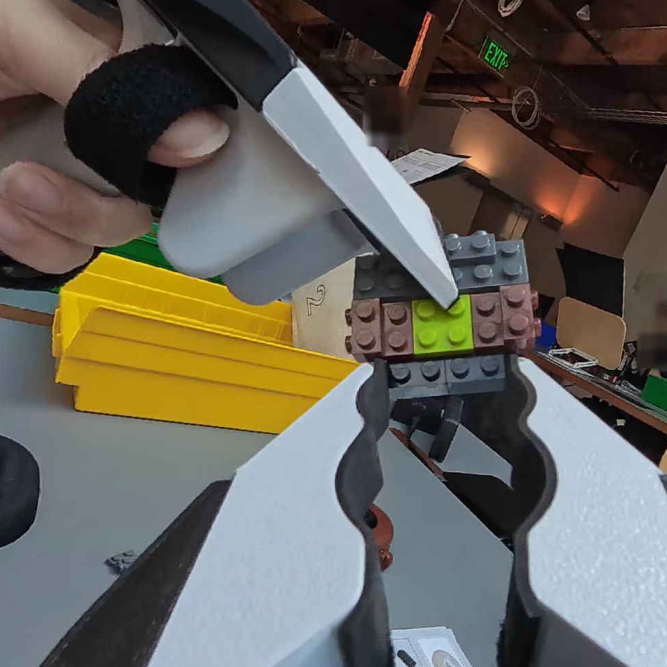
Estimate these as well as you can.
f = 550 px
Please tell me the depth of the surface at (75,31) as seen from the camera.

From the viewpoint of this photo, the surface at (75,31) is 6.5 inches away.

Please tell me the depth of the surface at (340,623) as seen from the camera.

From the viewpoint of this photo, the surface at (340,623) is 2.6 inches away.

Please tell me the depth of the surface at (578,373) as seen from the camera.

From the viewpoint of this photo, the surface at (578,373) is 77.7 inches away.

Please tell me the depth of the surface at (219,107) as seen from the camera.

From the viewpoint of this photo, the surface at (219,107) is 6.3 inches away.

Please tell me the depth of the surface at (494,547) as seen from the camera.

From the viewpoint of this photo, the surface at (494,547) is 19.8 inches away.

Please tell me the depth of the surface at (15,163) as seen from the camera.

From the viewpoint of this photo, the surface at (15,163) is 7.1 inches away.

